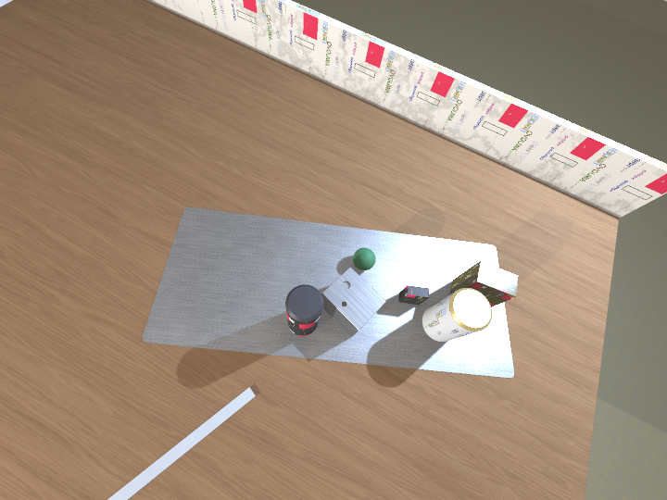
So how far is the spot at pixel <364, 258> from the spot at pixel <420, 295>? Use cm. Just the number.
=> 11.6
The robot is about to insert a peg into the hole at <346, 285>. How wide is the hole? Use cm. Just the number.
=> 1.4
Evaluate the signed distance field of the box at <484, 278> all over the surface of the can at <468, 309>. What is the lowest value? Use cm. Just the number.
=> 2.2
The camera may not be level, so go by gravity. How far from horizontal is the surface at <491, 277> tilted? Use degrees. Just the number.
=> 0
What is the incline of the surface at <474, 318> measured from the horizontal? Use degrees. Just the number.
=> 0
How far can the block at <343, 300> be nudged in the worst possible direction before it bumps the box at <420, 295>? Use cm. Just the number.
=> 4.7
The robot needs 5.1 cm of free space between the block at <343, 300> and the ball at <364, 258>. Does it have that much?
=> no
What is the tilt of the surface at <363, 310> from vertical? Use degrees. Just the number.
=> 90
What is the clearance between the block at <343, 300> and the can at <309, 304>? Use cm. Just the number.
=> 1.5
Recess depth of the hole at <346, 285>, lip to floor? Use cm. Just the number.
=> 0.3
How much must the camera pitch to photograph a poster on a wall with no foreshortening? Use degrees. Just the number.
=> 65
